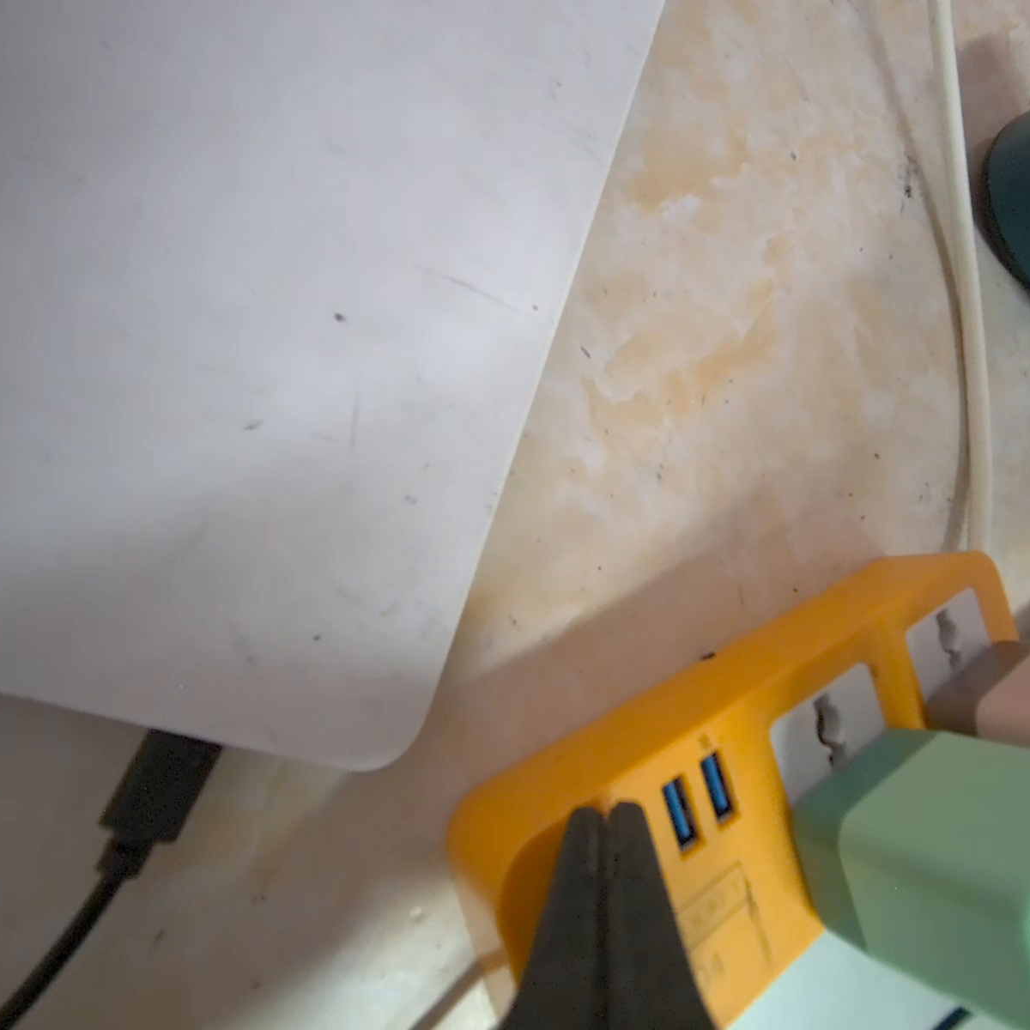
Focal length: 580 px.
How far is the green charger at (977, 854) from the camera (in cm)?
9.8
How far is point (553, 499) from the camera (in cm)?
13.8
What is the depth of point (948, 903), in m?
0.091
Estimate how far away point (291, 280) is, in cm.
10.3
